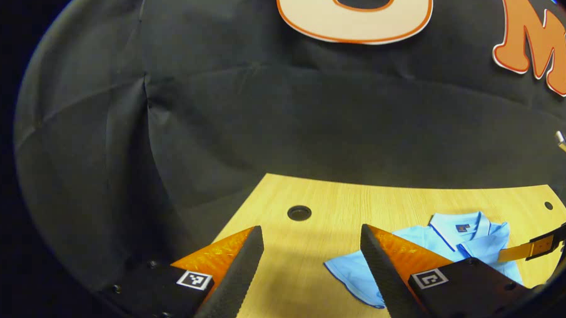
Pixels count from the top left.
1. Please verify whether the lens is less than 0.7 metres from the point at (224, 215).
Yep.
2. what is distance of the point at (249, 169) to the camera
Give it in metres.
0.507 metres.
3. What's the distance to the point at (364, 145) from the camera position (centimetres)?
39.8 centimetres.
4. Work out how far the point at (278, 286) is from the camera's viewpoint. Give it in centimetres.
27.0 centimetres.
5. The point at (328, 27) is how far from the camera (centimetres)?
26.0 centimetres.
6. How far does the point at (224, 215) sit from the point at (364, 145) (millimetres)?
408 millimetres.
